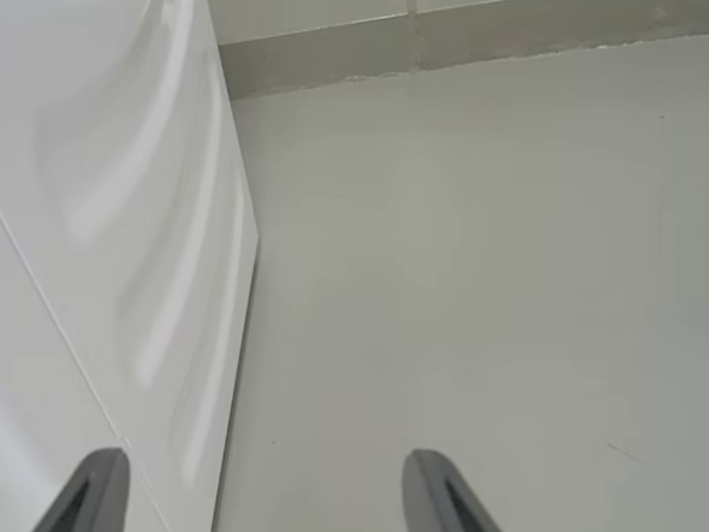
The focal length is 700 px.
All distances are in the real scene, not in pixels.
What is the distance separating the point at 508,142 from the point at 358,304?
0.275 m

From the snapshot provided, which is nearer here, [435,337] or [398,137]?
[435,337]

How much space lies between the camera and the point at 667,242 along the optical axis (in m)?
0.623

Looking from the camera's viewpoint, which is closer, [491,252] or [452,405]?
[452,405]

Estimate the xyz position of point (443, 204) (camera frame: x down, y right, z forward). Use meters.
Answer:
(-0.056, 0.083, 0.703)

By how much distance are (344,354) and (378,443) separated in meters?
0.095

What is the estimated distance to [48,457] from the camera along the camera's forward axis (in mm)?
240

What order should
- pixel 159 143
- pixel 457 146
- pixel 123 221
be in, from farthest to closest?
pixel 457 146, pixel 159 143, pixel 123 221

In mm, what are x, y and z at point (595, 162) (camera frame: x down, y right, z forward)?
(-95, 226, 725)

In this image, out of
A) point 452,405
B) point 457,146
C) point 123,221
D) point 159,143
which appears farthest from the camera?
point 457,146

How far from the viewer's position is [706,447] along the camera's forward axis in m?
0.468

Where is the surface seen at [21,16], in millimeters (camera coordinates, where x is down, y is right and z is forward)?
(-93, -123, 252)

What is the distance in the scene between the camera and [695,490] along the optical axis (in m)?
0.445

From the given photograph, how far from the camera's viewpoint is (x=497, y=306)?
1.928ft

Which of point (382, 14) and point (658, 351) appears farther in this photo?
point (382, 14)

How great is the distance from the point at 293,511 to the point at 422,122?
1.652 ft

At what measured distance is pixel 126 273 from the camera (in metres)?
0.330

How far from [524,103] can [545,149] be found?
0.095 metres

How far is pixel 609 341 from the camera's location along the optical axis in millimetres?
545

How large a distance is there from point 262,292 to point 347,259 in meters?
0.085

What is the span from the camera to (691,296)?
573mm

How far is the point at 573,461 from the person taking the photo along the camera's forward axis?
467 millimetres

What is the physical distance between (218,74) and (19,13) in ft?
1.014
